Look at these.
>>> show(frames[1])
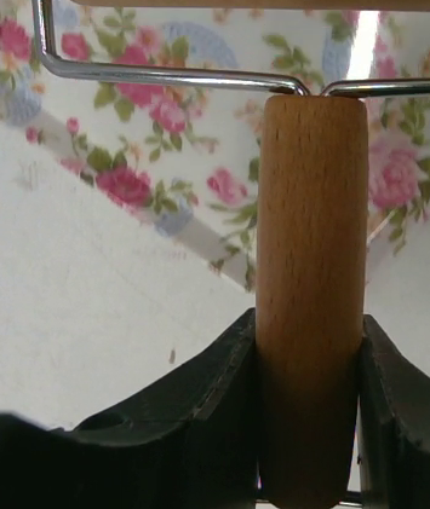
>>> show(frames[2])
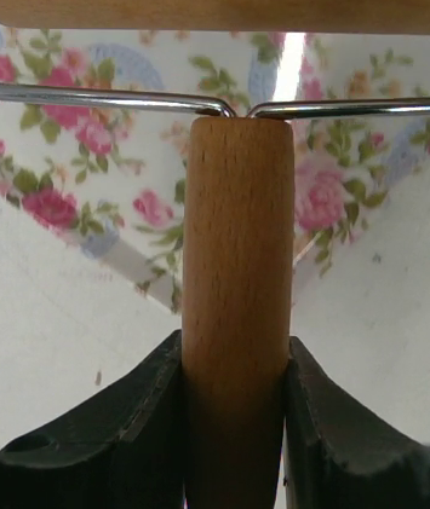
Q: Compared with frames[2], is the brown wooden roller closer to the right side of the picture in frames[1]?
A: Yes.
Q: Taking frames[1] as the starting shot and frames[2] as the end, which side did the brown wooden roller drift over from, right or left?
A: Right.
